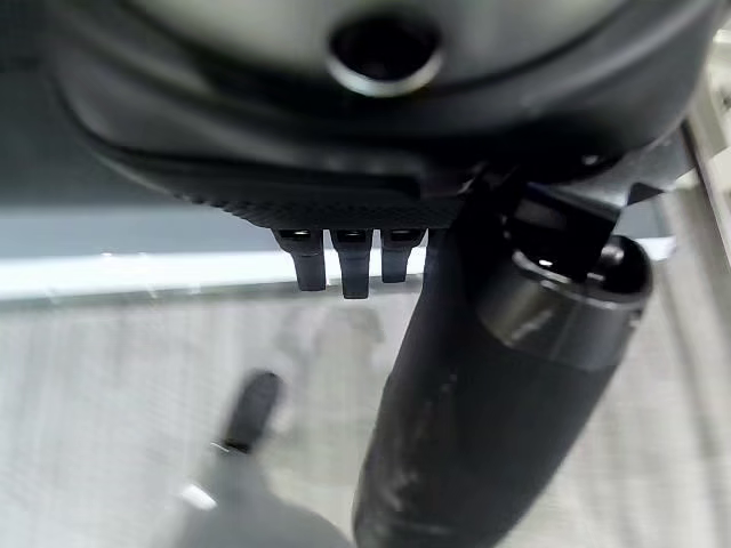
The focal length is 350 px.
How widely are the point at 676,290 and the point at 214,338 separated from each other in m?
0.94

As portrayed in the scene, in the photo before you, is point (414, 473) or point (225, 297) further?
point (225, 297)

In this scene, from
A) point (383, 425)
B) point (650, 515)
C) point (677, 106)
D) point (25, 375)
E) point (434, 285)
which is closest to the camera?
point (677, 106)

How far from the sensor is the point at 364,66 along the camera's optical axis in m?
0.05

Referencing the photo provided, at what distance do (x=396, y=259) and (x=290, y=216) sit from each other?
0.236 feet

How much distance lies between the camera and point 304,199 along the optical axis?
0.226 ft

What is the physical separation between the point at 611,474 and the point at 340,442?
1.673 feet

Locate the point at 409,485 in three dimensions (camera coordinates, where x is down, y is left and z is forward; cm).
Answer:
(5.1, -0.7, 9.0)

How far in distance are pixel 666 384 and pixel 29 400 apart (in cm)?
114.1

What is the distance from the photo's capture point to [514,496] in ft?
0.25

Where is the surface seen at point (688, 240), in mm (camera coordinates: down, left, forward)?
(-105, -685, 785)

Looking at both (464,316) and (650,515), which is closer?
(464,316)

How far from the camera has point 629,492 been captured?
0.66 meters

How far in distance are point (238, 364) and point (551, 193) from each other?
623mm

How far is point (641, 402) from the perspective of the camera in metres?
0.70

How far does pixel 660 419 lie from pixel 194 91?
92.0 cm

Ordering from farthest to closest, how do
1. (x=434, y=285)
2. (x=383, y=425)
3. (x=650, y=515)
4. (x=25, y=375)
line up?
(x=650, y=515) → (x=25, y=375) → (x=383, y=425) → (x=434, y=285)

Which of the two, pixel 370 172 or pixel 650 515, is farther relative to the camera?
pixel 650 515

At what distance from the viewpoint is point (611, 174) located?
58 millimetres

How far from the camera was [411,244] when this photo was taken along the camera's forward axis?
120 millimetres

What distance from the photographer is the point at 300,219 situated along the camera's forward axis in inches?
3.31

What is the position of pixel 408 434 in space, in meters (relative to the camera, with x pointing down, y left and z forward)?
(0.035, -0.006, 0.084)

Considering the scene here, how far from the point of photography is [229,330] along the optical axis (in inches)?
24.02
